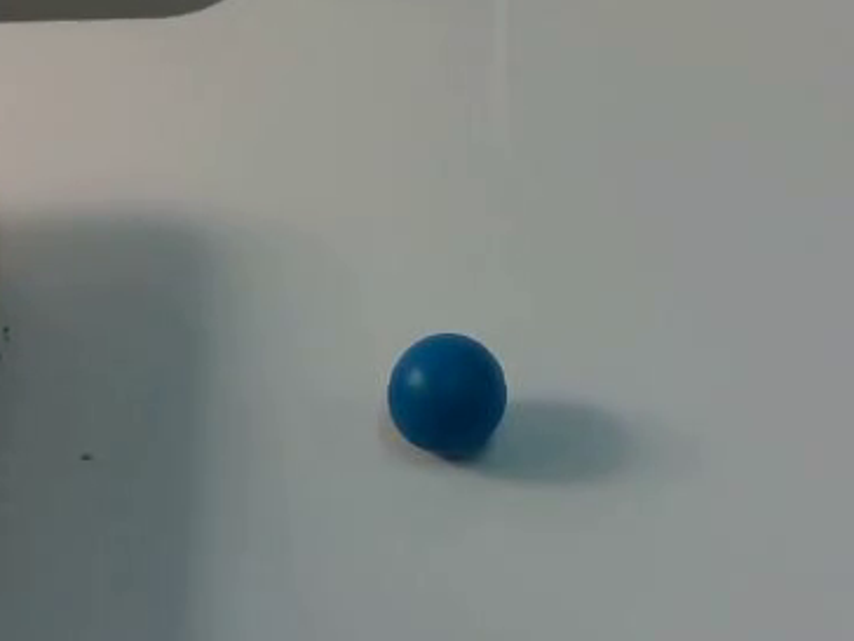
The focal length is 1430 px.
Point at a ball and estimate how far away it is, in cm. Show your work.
Position in the image: (446, 393)
Edges: (422, 448), (471, 339)
Size in pixels = sqrt((471 - 422)^2 + (448 - 339)^2) = 120 px
Real size: about 4.2 cm
Distance = focal length * real size / size in pixels = 1430 * 4.2 / 120 = 50.0 cm
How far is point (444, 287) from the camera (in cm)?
58.0
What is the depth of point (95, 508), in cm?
50.6
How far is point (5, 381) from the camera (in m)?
0.548
